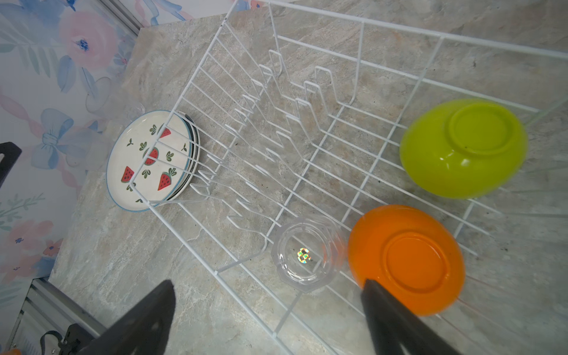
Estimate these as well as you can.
Prompt: Reading the photo right to left like a line of Arabic text, do you come to the upturned orange plastic bowl @ (406, 258) before or after the photo's centre?
Response: before

Prompt: Sliding the upturned orange plastic bowl @ (406, 258) straight sideways out of the frame, which way is the longer trip, left or right?
Response: left

